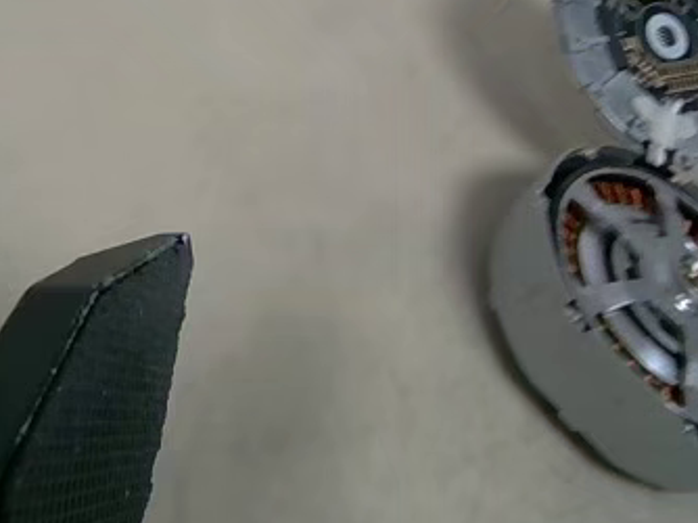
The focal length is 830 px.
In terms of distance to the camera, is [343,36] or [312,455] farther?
[343,36]

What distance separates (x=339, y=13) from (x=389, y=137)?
4.5 cm

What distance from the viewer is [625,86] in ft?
0.746

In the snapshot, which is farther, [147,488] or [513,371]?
[513,371]

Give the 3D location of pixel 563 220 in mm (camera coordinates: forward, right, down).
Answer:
(192, 50, -10)

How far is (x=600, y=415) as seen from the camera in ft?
0.586

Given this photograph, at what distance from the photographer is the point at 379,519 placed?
15.4cm

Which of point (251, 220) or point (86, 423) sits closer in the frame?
point (86, 423)

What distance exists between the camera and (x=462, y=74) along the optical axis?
24.2 cm

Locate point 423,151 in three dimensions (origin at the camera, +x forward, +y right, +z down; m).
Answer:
(0.216, 0.020, -0.029)

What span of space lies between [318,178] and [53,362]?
12.9 centimetres

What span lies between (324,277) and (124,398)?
3.86 inches

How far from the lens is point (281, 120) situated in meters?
0.197

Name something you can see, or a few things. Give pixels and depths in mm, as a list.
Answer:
- lid [669,42]: 238 mm
- motor housing [533,319]: 185 mm

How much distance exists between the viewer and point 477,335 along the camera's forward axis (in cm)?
19.0

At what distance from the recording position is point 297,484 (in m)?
0.150

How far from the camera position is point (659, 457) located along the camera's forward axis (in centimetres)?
17.7

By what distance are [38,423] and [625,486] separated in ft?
0.503
